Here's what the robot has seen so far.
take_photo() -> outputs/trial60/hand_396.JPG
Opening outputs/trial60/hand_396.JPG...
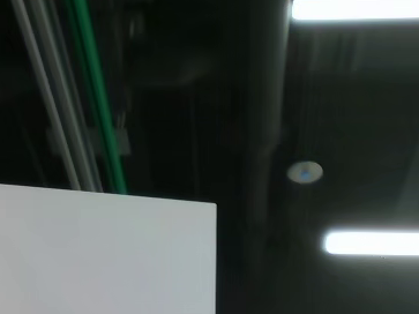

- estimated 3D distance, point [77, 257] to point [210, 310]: 21.1 cm
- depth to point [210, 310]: 101.9 cm
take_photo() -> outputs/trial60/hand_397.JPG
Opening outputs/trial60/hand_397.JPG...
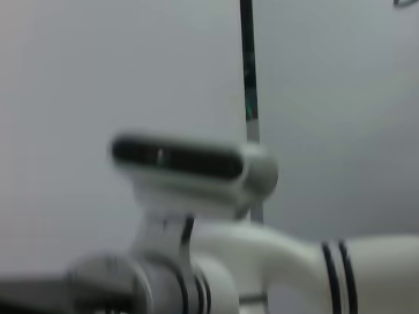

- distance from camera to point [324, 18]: 157.8 cm
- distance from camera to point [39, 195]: 84.1 cm
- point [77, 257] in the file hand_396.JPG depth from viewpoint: 104.7 cm
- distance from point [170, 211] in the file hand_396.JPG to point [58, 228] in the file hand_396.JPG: 17.8 cm
